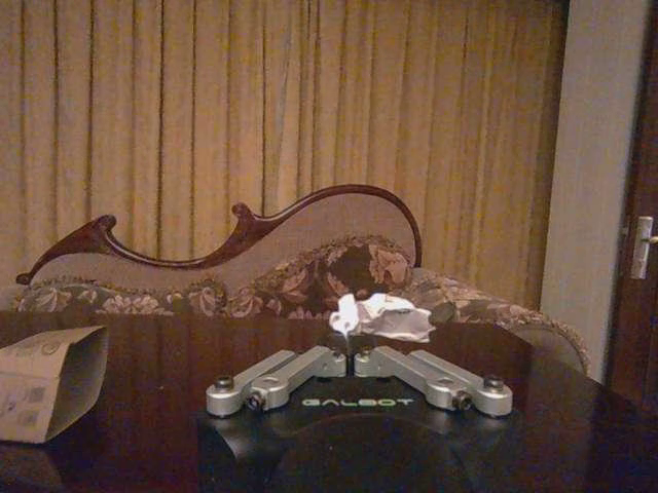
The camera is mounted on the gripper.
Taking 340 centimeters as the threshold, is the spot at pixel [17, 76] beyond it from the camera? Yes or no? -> no
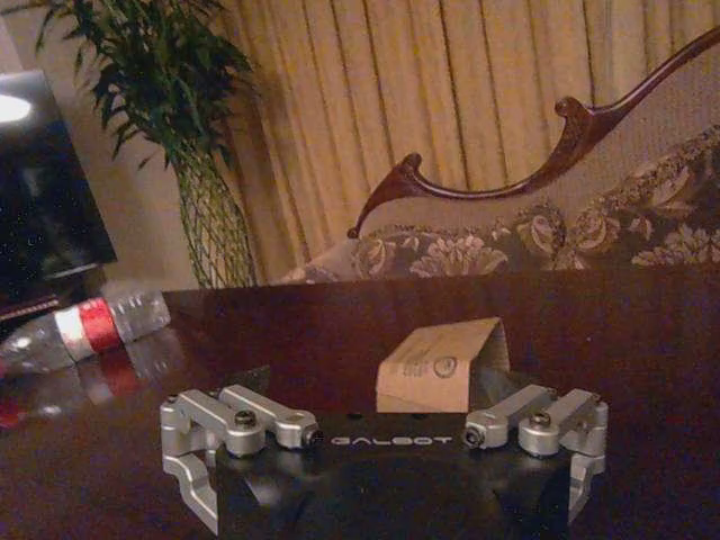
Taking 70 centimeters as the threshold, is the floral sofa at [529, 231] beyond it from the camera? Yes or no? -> yes
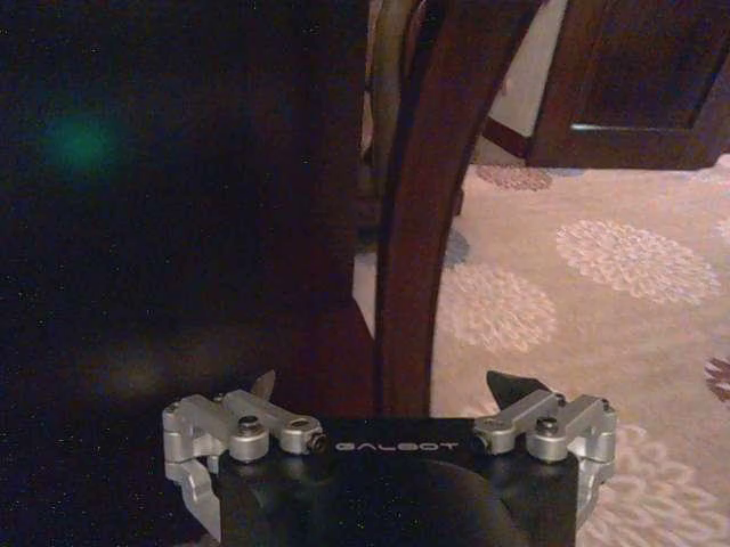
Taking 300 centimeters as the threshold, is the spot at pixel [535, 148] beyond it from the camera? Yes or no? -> no
